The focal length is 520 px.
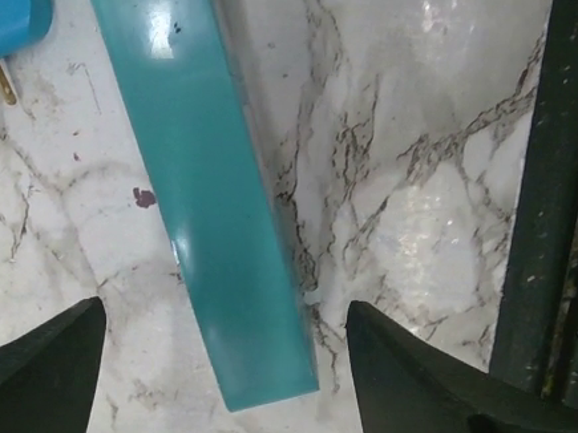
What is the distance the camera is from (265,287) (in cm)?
15.5

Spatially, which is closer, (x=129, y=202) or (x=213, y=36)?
(x=213, y=36)

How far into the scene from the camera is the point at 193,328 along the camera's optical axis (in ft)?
0.695

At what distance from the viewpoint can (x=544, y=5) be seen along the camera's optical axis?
0.183 meters

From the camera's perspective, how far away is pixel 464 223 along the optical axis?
7.89 inches

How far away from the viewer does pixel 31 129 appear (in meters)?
0.193

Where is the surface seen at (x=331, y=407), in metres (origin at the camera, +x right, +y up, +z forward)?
(0.018, -0.081, 0.219)

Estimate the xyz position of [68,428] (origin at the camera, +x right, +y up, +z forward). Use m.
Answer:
(-0.050, -0.048, 0.113)

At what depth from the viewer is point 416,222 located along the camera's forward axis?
0.658 ft

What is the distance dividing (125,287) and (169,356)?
35 millimetres

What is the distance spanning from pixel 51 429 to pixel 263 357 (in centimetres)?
7.1

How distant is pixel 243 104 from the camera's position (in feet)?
0.478

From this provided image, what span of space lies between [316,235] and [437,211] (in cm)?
4.6

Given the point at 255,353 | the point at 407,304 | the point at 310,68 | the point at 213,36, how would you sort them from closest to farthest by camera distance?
the point at 213,36 → the point at 255,353 → the point at 310,68 → the point at 407,304

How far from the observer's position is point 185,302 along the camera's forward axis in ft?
0.686

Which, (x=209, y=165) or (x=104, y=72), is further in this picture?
(x=104, y=72)

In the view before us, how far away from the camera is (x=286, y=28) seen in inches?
7.27

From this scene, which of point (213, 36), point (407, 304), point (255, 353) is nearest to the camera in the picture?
point (213, 36)

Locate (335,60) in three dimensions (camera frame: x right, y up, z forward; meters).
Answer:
(0.016, 0.055, 0.187)

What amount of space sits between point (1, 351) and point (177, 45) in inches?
3.40

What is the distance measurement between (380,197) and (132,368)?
12.6 centimetres

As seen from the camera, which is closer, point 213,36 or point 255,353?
point 213,36
